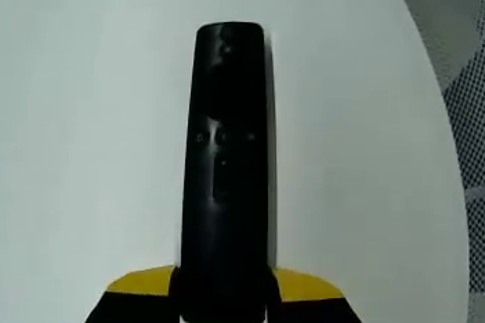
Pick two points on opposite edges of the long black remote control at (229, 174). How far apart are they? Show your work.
True size: about 3.5 cm
Opposite edges: (185, 174), (267, 174)
Size in pixels = 267 - 185 = 82 px
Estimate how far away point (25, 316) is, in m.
0.12
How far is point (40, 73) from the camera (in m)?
0.17
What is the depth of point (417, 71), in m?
0.16
